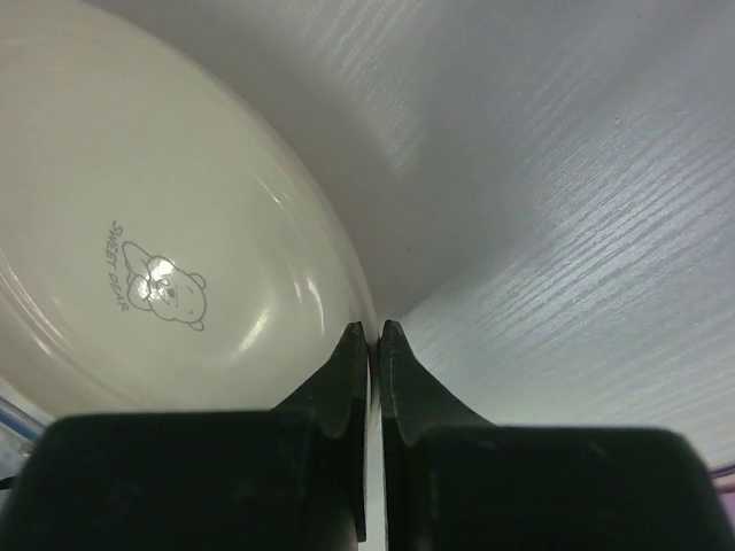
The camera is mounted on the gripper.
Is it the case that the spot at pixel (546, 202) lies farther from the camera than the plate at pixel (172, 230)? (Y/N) N
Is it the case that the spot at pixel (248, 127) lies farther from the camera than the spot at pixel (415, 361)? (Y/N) Y
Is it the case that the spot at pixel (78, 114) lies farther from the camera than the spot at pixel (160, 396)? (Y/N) N
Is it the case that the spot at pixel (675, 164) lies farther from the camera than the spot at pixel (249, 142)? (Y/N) N
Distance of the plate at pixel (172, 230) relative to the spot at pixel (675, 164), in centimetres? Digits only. 14.6
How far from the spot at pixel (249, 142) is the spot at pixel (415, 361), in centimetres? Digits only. 7.8
